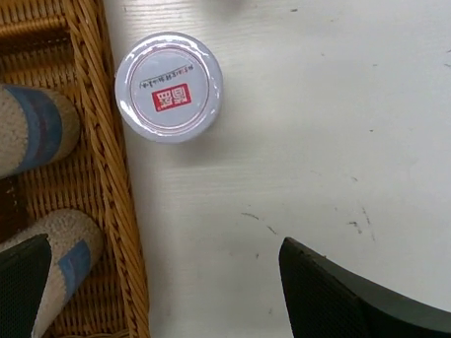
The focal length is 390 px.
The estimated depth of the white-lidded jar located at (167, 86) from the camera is 21.4 cm.
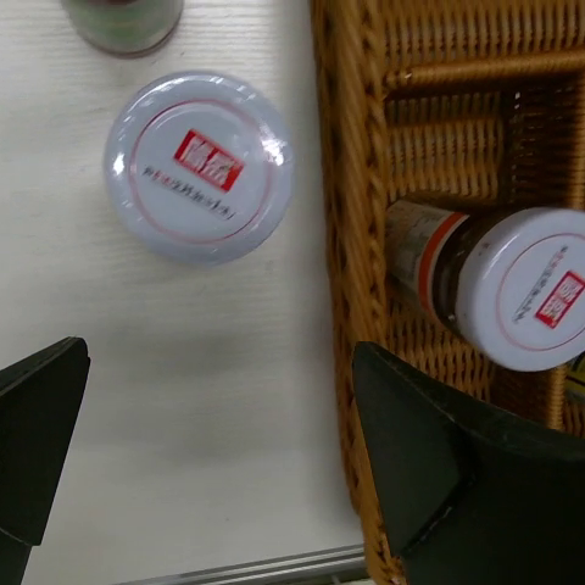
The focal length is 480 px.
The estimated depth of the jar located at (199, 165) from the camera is 15.1 cm.
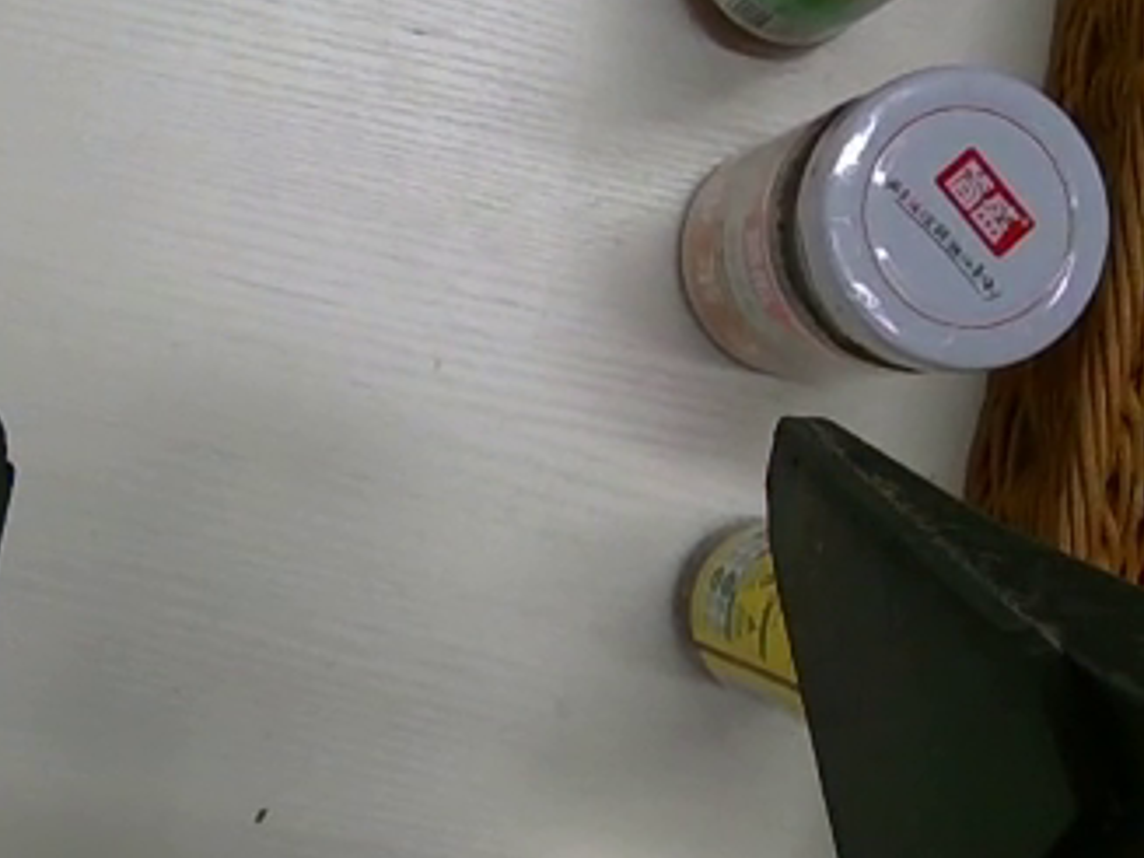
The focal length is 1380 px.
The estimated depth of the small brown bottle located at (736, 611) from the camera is 31.2 cm.
